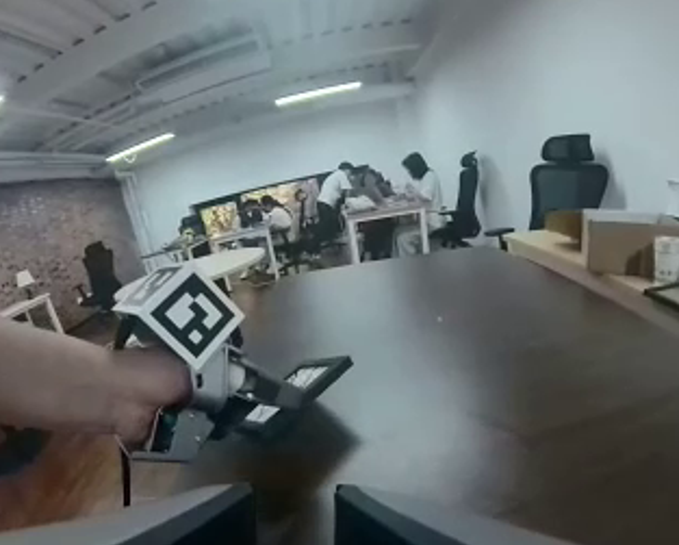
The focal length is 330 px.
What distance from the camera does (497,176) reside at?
8.909 ft

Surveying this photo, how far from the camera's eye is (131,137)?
4328 millimetres

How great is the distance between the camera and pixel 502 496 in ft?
0.748

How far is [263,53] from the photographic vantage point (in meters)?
3.028

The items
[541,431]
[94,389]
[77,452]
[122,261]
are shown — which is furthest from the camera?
[122,261]

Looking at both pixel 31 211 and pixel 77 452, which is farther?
pixel 31 211

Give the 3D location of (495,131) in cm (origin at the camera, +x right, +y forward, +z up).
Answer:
(126.3, 257.2, 116.8)

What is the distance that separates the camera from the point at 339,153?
15.790ft

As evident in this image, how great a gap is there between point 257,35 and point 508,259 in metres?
3.186

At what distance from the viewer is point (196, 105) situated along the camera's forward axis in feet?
13.376

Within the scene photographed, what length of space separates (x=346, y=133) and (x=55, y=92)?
3.604 meters

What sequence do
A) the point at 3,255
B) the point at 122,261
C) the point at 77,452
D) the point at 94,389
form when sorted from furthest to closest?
1. the point at 122,261
2. the point at 3,255
3. the point at 77,452
4. the point at 94,389

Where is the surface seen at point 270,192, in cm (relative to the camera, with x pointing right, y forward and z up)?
(-100.5, 484.3, 120.6)

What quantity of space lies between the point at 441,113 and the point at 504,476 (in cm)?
397.5

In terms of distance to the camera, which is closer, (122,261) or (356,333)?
(356,333)

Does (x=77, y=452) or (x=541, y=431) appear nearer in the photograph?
(x=541, y=431)

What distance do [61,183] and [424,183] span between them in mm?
4623

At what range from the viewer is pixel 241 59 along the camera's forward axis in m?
3.012

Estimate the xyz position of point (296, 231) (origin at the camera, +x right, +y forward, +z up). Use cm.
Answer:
(-53.8, 415.3, 52.5)

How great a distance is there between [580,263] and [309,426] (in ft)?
2.682

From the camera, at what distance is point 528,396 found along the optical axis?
0.350m

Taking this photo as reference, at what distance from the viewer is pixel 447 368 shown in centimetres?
43.7

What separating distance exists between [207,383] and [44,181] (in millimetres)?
5120
